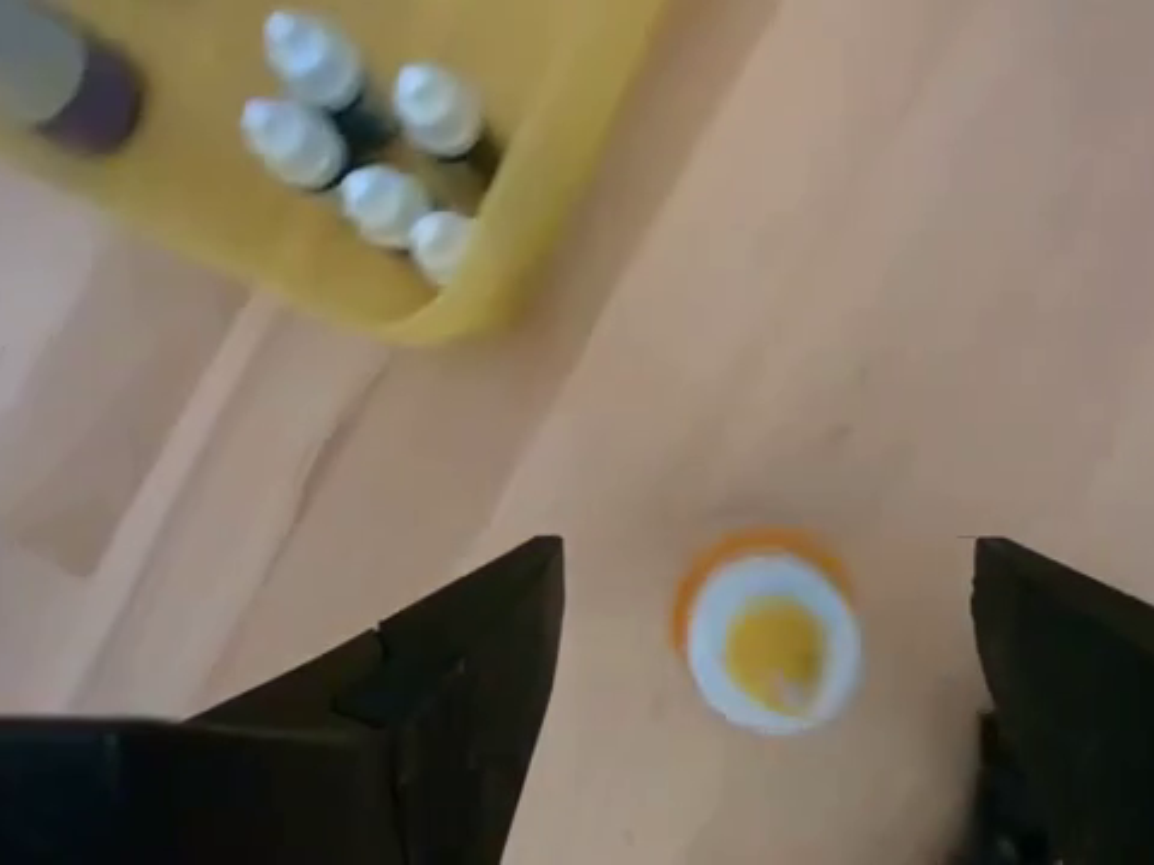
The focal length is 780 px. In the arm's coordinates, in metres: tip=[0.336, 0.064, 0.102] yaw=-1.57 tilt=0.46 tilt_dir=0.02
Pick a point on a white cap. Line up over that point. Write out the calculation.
White cap: at (436, 99)
Going straight down, the gripper lands at: (716, 550)
Gap right in the picture: about -0.070 m
Gap up in the picture: about 0.111 m
Picture right, in the arm's axes = (cos(yaw), sin(yaw)) = (cos(-1.57), sin(-1.57)) = (0.001, -1.000)
Picture up, in the arm's axes = (-sin(yaw), cos(yaw)) = (1.000, 0.001)
Move = gap right * picture right + gap up * picture up = -0.070 * (0.001, -1.000) + 0.111 * (1.000, 0.001) = (0.111, 0.070) m
New position = tip + move = (0.336, 0.064) + (0.111, 0.070) = (0.447, 0.134) m
Length of the move = sqrt(0.111^2 + 0.070^2) = 0.131 m
Lined up already (within 0.02 m)? 0.131 >= 0.02, so no
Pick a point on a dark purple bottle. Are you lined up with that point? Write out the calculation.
Dark purple bottle: at (3, 46)
Going straight down, the gripper lands at: (716, 550)
Gap right in the picture: about -0.178 m
Gap up in the picture: about 0.126 m
Picture right, in the arm's axes = (cos(yaw), sin(yaw)) = (cos(-1.57), sin(-1.57)) = (0.001, -1.000)
Picture up, in the arm's axes = (-sin(yaw), cos(yaw)) = (1.000, 0.001)
Move = gap right * picture right + gap up * picture up = -0.178 * (0.001, -1.000) + 0.126 * (1.000, 0.001) = (0.126, 0.178) m
New position = tip + move = (0.336, 0.064) + (0.126, 0.178) = (0.462, 0.242) m
Length of the move = sqrt(0.126^2 + 0.178^2) = 0.218 m
Lined up (within 0.02 m)? 0.218 >= 0.02, so no
